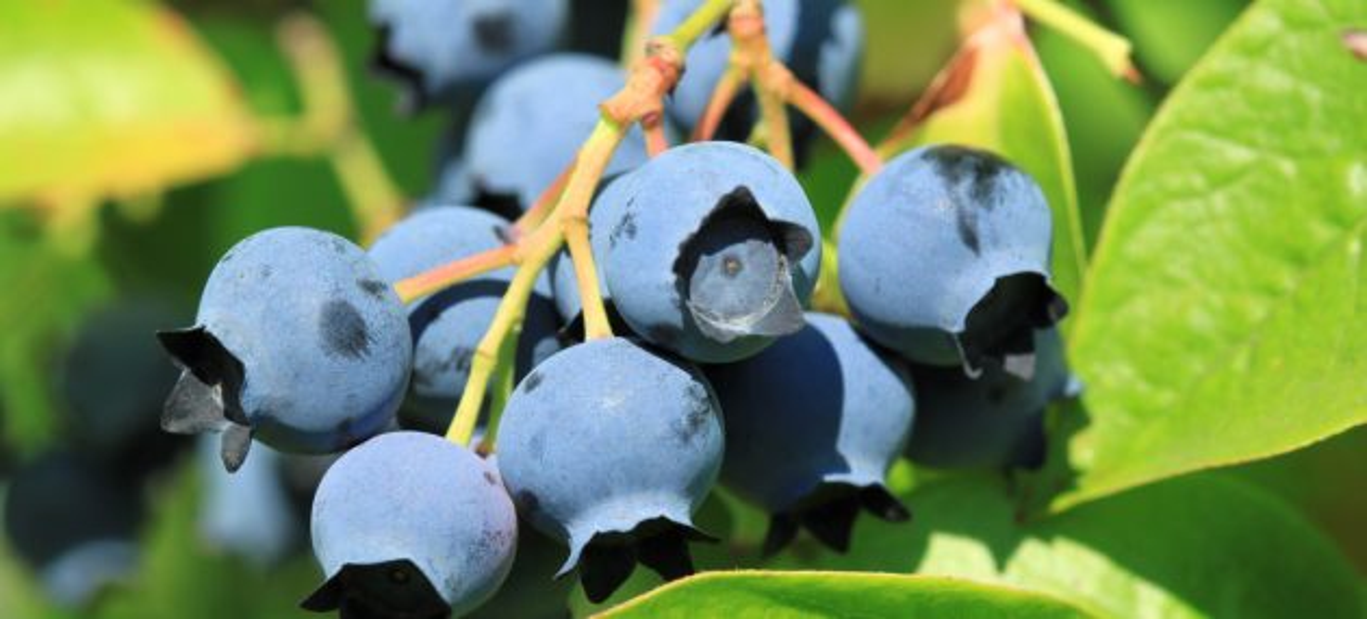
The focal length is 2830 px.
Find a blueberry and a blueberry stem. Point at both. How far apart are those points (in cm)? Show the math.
Blueberry: at (612, 457), depth ≈ 16.8 cm
Blueberry stem: at (454, 272), depth ≈ 18.4 cm
Gap across the image ≈ 1.5 cm
Depth gap = 18.4 − 16.8 = 1.6 cm
Distance = √(gap across the image² + depth gap²) = √(1.5² + 1.6²) = 2.2 cm
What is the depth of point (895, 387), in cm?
18.7
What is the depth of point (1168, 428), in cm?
19.2
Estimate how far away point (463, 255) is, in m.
0.188
